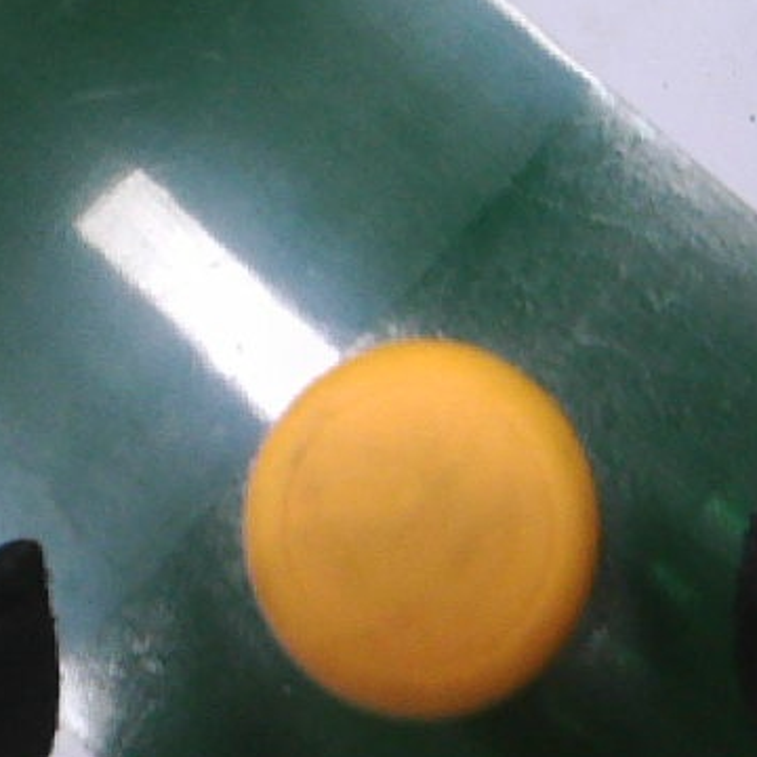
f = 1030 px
Work out how far the gripper fingertips are from the yellow button. Answer in millimeters. Reply in plain English.
Answer: The yellow button is 13mm away.
